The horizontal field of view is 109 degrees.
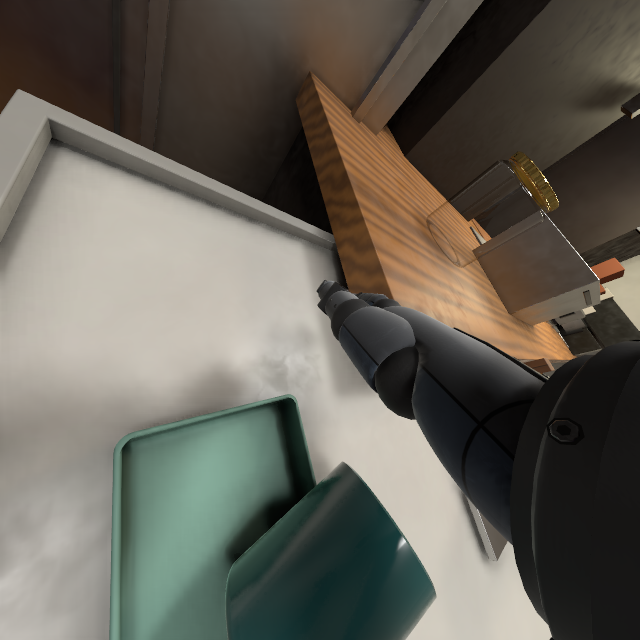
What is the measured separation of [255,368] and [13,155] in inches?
10.17

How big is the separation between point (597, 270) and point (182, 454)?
2538 mm

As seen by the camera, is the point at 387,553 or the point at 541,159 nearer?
the point at 387,553

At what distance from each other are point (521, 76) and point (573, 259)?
2.066ft

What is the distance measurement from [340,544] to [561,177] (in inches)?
115.22

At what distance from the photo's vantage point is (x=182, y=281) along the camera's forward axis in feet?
0.791

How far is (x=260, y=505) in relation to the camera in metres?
0.194

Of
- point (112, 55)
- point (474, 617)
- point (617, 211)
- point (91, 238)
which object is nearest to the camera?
point (91, 238)

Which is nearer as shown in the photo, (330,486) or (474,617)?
(330,486)

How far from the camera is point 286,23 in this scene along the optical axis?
1.626 feet

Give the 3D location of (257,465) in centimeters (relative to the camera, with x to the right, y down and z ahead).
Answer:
(-5.7, 13.3, 20.6)

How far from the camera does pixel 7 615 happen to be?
113 mm

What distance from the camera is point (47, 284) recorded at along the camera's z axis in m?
0.175

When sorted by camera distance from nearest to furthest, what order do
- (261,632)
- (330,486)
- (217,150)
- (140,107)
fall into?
(261,632)
(330,486)
(140,107)
(217,150)

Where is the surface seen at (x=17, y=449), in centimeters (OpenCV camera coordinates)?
(-18.2, 7.8, 13.6)

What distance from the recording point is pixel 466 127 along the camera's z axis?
2.822 ft

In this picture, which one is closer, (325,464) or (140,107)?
(325,464)

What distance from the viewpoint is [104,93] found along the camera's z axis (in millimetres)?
538

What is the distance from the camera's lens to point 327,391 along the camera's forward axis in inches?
11.65

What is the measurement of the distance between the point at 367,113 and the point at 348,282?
637mm

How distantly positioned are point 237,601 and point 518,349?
82.5 cm

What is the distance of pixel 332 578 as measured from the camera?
0.396 ft

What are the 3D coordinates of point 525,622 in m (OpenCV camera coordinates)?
(0.306, 0.450, 0.336)
